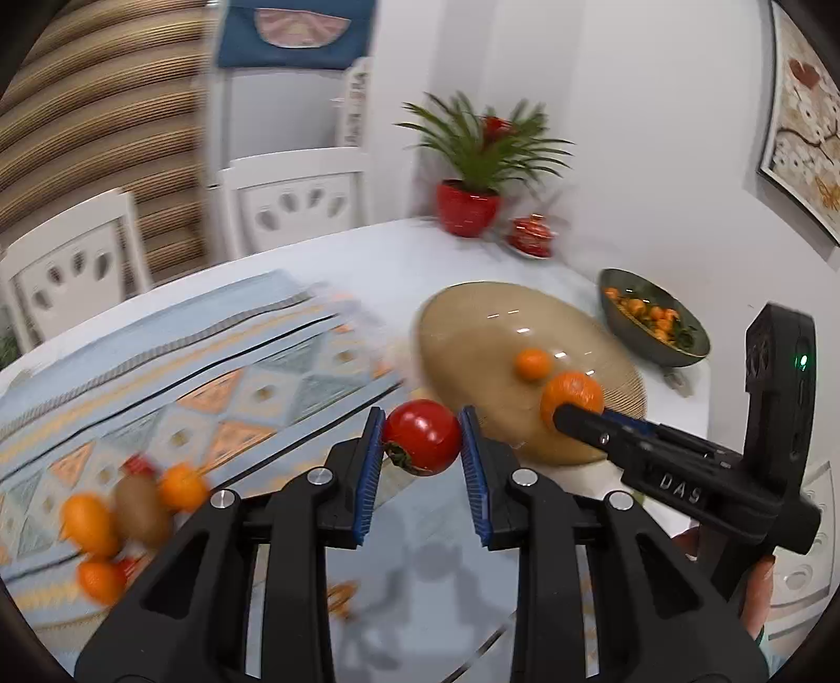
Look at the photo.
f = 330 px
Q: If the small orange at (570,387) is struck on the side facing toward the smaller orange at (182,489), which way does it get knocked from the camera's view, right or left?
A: right
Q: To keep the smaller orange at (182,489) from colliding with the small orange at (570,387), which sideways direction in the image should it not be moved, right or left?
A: right
